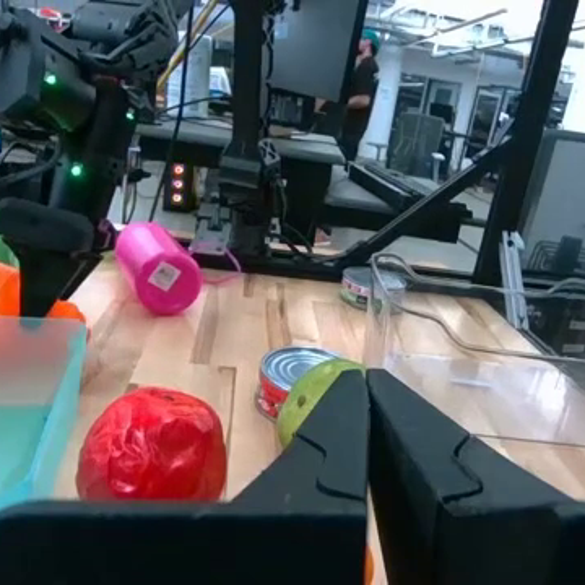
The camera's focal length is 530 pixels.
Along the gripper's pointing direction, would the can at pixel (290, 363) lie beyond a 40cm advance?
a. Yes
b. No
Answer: b. No
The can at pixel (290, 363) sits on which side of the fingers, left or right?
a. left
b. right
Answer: a. left
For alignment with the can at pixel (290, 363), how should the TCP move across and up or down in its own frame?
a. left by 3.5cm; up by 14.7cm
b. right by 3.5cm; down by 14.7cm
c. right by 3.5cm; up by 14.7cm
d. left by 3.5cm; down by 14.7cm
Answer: d. left by 3.5cm; down by 14.7cm
